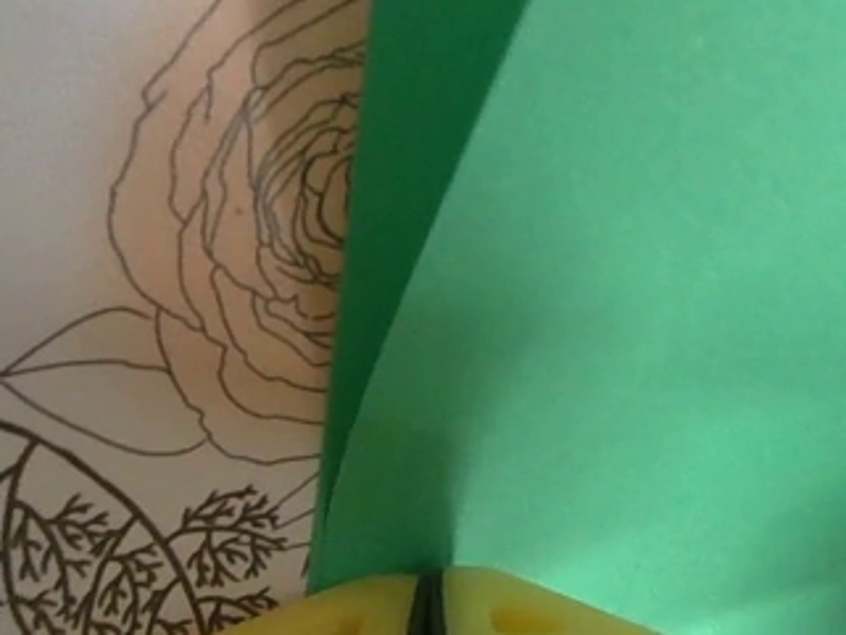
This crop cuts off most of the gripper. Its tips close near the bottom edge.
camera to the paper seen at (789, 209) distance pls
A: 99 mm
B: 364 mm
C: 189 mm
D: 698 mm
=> A: 99 mm
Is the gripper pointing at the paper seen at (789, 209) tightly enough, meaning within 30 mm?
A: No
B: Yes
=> A: No
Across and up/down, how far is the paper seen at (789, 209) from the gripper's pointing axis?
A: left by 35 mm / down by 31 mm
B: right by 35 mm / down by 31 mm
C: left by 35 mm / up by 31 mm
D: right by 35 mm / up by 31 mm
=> D: right by 35 mm / up by 31 mm
